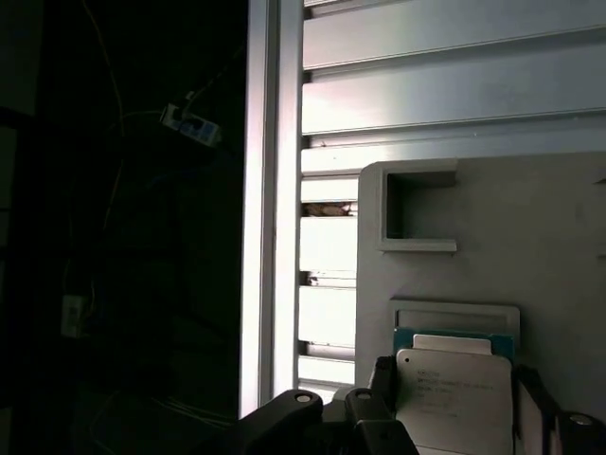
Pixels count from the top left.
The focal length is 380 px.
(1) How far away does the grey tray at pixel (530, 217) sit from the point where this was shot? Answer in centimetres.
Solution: 17.0 cm
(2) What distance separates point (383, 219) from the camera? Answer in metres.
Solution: 0.160 m
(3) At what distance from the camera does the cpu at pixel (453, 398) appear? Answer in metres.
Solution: 0.140 m
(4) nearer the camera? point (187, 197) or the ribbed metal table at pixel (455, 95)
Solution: the ribbed metal table at pixel (455, 95)
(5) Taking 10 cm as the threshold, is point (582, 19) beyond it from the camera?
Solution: yes
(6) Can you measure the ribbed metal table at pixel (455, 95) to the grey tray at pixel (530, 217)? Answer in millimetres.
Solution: 71 mm
